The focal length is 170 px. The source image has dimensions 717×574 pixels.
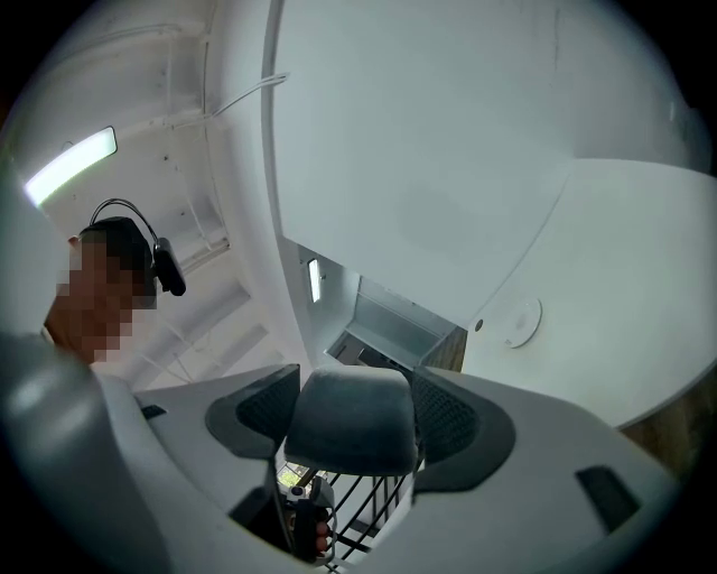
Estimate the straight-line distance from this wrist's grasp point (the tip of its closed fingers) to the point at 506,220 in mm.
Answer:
731

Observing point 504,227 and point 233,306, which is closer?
point 504,227

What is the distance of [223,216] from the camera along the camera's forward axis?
171.5cm

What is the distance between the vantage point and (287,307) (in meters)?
2.099

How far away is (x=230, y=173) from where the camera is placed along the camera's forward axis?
1183 mm

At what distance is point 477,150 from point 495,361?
702 millimetres

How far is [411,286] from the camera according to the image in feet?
2.961

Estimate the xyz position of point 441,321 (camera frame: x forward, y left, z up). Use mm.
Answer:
(3802, -2076, -890)

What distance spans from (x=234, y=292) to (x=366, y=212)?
10.436 ft

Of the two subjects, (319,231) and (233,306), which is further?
(233,306)

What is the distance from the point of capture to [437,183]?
1.812 feet

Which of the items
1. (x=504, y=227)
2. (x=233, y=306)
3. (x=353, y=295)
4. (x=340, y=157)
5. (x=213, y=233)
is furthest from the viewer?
(x=353, y=295)

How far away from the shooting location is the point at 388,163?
60.5 centimetres

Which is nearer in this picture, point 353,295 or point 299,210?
point 299,210

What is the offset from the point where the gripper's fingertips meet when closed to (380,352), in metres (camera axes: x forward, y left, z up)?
(5.060, -0.766, -2.129)

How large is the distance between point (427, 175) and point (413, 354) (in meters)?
5.509

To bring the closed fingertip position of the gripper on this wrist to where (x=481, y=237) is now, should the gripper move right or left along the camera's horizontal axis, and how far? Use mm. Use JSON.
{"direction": "right", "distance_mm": 500}

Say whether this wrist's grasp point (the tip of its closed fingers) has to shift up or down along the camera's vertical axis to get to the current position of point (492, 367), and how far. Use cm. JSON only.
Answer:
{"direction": "down", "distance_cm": 21.1}

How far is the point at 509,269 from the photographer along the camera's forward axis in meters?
0.556

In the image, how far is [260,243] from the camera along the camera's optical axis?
1542 mm

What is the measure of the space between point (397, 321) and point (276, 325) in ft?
10.338

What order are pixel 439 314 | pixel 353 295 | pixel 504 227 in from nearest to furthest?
1. pixel 504 227
2. pixel 439 314
3. pixel 353 295

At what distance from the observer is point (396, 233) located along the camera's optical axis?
78.0 cm

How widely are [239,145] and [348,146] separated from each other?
1.015m

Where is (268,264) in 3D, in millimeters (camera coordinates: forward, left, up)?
(1693, 954, 223)

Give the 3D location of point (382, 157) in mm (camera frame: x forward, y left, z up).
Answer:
(600, -108, 529)

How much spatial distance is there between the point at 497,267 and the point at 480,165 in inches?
16.01
